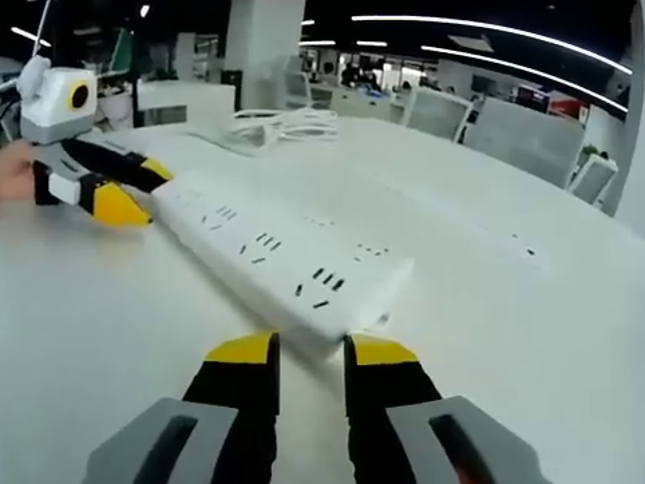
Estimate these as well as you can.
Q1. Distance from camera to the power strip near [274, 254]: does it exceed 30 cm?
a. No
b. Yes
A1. a

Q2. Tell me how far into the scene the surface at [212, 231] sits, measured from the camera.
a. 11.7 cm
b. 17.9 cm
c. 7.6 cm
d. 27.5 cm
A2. b

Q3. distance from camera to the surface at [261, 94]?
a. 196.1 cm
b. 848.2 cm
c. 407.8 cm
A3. c

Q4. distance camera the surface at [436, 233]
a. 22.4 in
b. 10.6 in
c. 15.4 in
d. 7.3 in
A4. b

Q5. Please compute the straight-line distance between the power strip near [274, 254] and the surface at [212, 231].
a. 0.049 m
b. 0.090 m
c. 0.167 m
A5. a

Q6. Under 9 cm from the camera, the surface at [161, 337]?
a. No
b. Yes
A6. a

